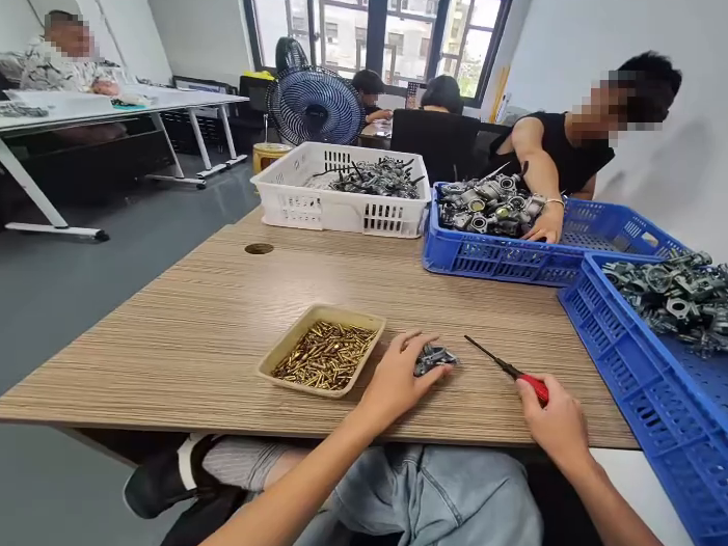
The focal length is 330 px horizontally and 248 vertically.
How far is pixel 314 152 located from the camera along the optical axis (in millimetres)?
1292

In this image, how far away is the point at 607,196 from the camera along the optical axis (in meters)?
1.24

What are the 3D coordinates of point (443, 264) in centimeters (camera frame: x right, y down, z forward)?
(17.7, -2.5, 70.8)

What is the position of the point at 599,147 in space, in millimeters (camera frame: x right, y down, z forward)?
(832, -586, 1071)

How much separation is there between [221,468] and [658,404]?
0.64m

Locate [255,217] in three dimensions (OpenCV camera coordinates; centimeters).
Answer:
(-27.1, -18.6, 92.6)

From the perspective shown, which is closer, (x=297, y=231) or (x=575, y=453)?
(x=575, y=453)

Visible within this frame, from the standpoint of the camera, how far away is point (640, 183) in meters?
1.06

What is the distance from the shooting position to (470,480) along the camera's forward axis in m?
0.37

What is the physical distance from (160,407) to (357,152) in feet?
4.03

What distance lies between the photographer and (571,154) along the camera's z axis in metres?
1.10

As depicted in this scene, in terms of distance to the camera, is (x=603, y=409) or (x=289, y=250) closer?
(x=603, y=409)

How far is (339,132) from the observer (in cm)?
169.3

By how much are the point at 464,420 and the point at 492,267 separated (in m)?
0.44

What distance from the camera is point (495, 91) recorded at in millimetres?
3588

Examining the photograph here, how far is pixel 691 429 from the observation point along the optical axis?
32.1cm

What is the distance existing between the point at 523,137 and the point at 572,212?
0.36 m

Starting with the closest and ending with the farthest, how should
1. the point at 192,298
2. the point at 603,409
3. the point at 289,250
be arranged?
the point at 603,409 → the point at 192,298 → the point at 289,250

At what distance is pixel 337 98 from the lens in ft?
5.41

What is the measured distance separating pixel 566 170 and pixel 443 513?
4.562ft

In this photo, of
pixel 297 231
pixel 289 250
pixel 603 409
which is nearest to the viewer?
pixel 603 409

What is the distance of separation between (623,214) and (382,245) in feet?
2.56

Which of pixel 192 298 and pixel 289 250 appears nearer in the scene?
pixel 192 298
